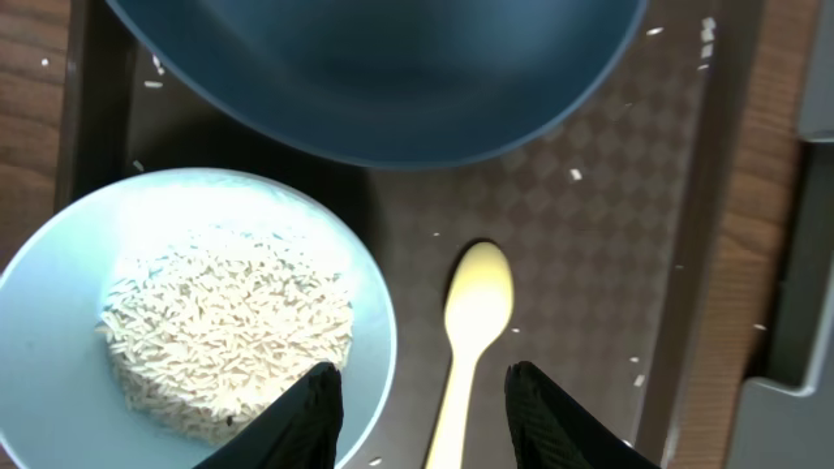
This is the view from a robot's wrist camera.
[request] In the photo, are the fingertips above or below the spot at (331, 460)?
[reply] above
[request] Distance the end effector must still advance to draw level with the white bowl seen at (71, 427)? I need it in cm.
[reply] around 2.4 centimetres
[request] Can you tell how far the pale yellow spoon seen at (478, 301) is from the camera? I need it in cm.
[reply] around 20.2 centimetres
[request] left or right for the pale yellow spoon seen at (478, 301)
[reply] right
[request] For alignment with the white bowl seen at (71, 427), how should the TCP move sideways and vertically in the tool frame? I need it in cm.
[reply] 11.3 centimetres left; 4.5 centimetres down
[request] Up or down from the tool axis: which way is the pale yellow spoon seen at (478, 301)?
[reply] down
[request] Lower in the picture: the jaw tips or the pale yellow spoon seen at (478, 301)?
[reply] the jaw tips
